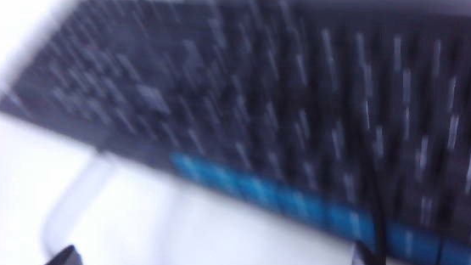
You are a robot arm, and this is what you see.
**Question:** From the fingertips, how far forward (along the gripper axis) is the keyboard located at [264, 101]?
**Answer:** 124 millimeters.

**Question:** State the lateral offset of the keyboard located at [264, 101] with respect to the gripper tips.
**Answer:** Right: 12 millimeters.

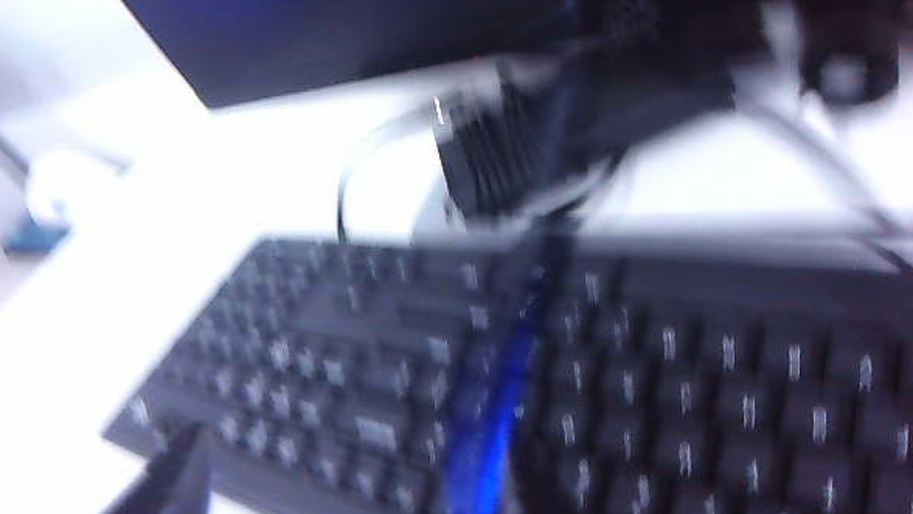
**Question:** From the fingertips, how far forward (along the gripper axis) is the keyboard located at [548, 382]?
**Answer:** 114 millimeters.

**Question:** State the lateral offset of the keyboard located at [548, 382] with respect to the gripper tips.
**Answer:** Right: 51 millimeters.

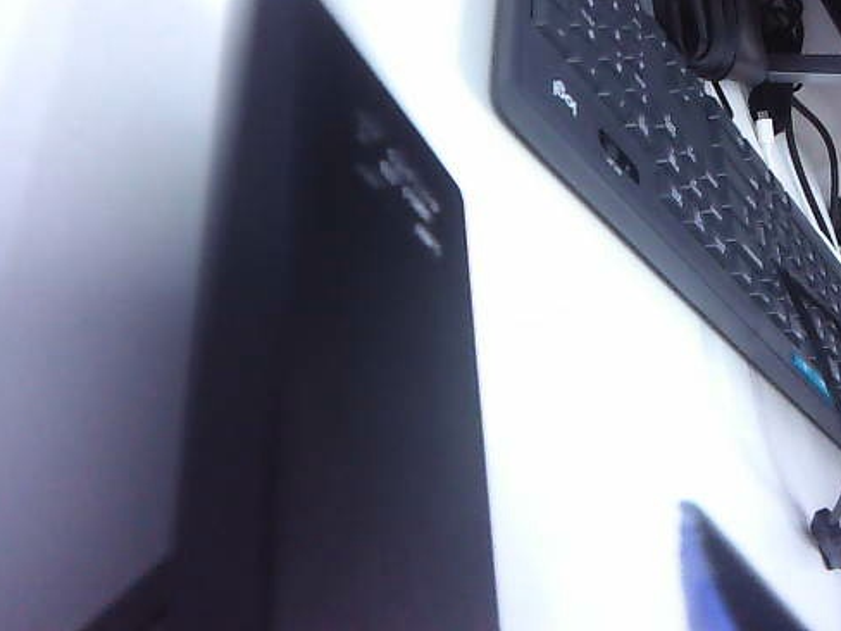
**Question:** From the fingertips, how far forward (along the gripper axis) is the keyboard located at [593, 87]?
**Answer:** 203 millimeters.

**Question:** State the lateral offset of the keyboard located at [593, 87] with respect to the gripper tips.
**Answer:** Right: 30 millimeters.

